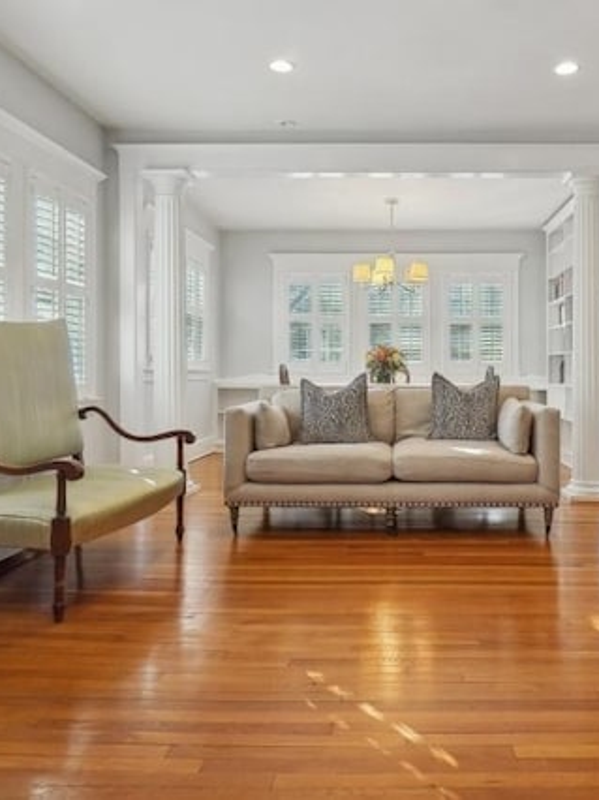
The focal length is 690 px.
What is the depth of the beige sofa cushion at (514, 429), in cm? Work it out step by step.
Edges: (516, 398), (512, 453)
Physical size: about 32.9 cm
Apparent size = sqrt((516 - 512)^2 + (453 - 398)^2) = 55 px
Distance from the camera = focal length * physical size / apparent size = 690 * 32.9 / 55 = 412.7 cm
